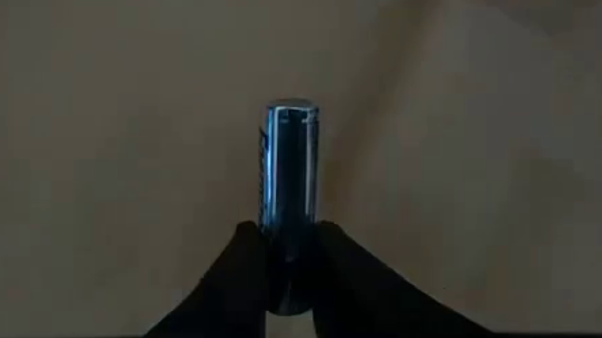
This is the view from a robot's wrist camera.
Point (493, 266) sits 0.142 metres from the camera.
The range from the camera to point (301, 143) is 0.092 metres.
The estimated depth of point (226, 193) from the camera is 0.132 metres.
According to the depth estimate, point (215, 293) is 0.069 metres from the camera.
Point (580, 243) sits 0.145 metres from the camera.
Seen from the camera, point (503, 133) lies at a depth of 0.142 metres.
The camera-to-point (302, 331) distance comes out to 0.134 metres.
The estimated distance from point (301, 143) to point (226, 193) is 0.047 metres.
